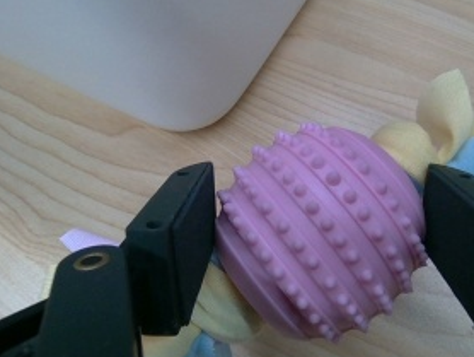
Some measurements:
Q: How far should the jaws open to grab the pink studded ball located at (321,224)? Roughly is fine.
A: Maybe 5 centimetres.
